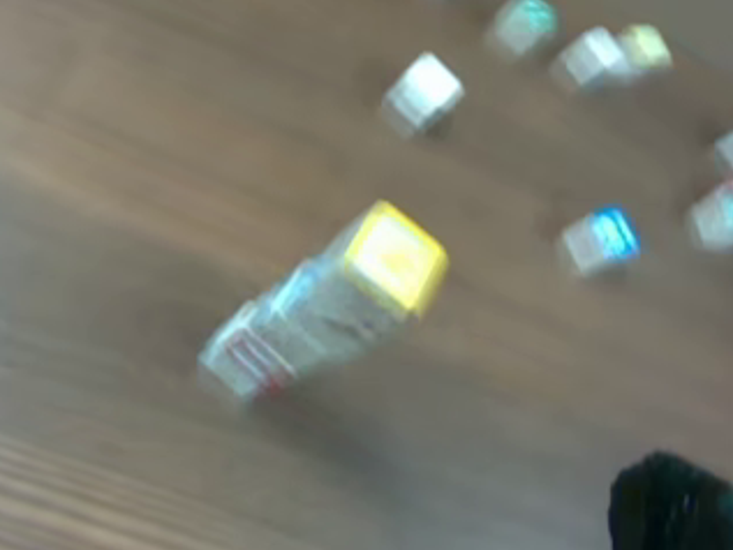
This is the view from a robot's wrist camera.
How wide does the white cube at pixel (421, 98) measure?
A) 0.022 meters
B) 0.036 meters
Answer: B)
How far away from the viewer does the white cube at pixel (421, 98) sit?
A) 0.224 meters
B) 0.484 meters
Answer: B)
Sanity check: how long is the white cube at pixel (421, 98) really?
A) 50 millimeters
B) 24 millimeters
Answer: A)
